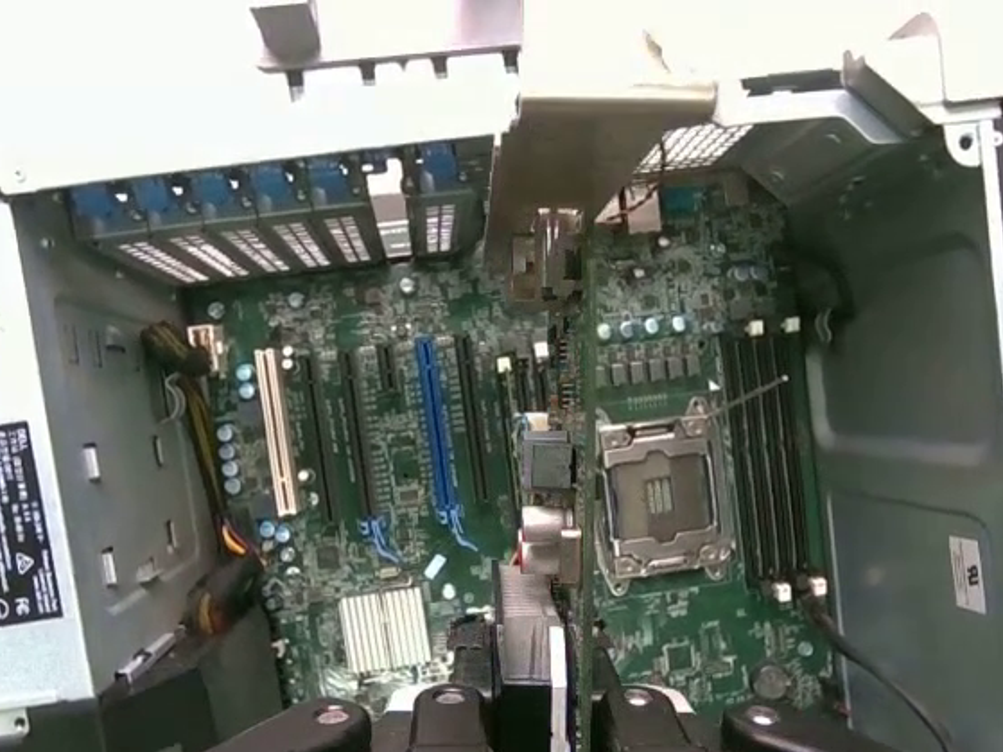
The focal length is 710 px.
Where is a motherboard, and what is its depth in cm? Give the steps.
Position in the image: (375, 393)
Edge pixels: (229, 501), (809, 439)
Size in pixels = √((809 - 229)² + (501 - 439)²) = 583 px
Physical size ≈ 31.8 cm
Distance = focal length × physical size / size in pixels = 710 × 31.8 / 583 = 38.7 cm
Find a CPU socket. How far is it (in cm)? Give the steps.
Position in the image: (662, 467)
Edge pixels: (654, 421), (669, 571)
Size in pixels = √((669 - 654)² + (571 - 421)²) = 151 px
Physical size ≈ 8.3 cm
Distance = focal length × physical size / size in pixels = 710 × 8.3 / 151 = 39.0 cm
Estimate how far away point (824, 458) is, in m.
0.391
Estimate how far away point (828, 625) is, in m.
0.368
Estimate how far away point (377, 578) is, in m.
0.379
